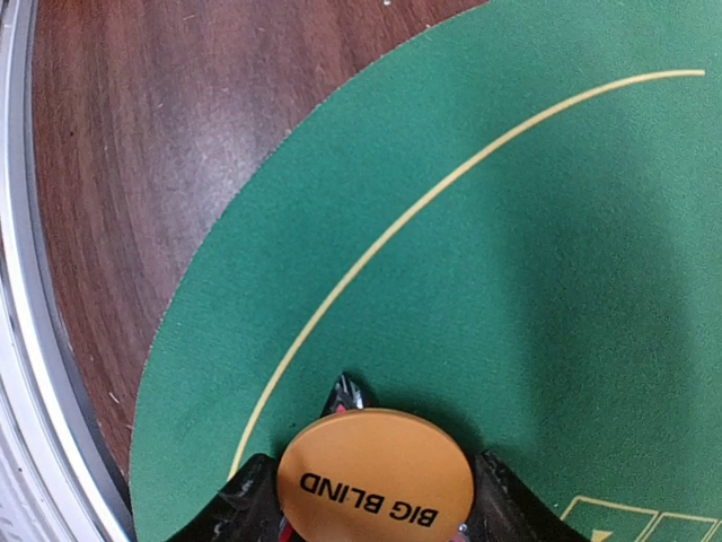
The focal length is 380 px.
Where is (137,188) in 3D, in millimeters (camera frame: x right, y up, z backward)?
(-68, 24, -98)

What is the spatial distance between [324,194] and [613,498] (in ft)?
0.417

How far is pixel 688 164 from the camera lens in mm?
83

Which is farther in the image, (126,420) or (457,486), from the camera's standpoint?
(126,420)

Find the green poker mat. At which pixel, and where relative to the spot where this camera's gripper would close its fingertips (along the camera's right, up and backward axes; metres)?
(508, 226), offset (0.033, 0.065, 0.003)

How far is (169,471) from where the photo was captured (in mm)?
99

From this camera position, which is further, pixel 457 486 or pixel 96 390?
pixel 96 390

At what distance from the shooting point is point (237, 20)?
9.4 cm

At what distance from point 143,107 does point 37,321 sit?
8.8 cm

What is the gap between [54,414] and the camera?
106 mm

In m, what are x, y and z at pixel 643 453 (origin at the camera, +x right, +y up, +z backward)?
(0.086, -0.058, -0.088)

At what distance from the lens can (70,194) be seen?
10.1 cm

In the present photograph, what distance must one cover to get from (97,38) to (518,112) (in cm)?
14.3

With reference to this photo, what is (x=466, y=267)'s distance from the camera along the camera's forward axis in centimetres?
9.0

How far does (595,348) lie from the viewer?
0.088 m

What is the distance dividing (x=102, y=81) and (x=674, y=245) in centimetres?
18.7

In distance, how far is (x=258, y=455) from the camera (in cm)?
8.8
